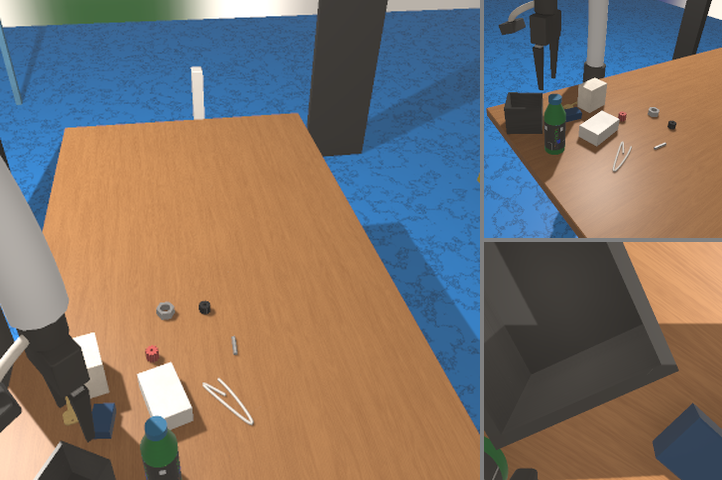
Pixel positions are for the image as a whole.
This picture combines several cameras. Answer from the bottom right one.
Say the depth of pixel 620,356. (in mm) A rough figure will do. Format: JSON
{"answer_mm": 211}
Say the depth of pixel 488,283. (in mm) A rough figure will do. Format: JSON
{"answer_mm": 245}
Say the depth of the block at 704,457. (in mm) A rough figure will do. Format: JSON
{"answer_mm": 252}
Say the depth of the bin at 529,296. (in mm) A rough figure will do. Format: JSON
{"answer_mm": 247}
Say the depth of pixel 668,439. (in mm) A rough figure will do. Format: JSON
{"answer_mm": 257}
